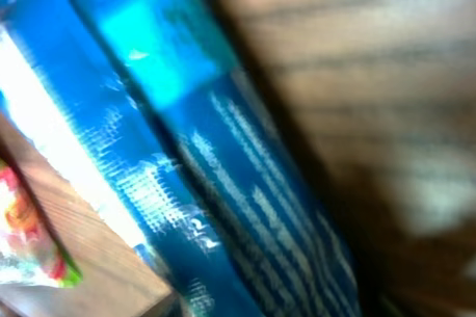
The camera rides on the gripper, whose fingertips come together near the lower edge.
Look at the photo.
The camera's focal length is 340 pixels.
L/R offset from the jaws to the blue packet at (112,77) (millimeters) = left by 29
